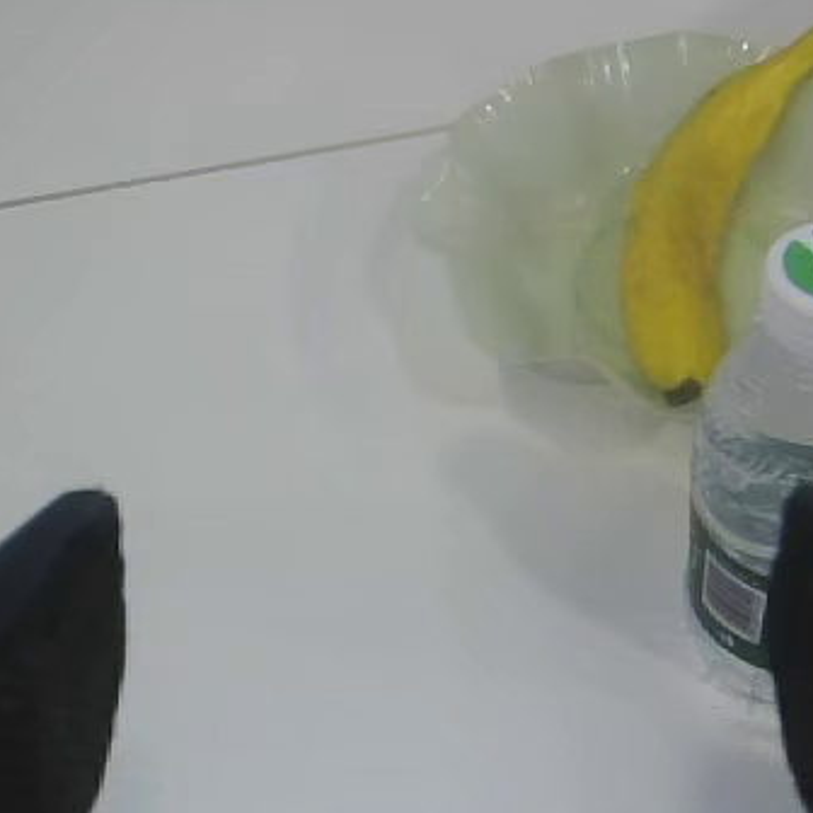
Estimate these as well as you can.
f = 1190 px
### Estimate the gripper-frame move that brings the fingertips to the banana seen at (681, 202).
4.0 inches right, 3.2 inches down, 14.5 inches forward

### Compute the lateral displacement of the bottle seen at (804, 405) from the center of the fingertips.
3.6 inches right

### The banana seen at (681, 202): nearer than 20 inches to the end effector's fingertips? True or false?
true

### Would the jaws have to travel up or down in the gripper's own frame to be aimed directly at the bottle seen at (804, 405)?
down

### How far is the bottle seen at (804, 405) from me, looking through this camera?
approximately 11.7 inches

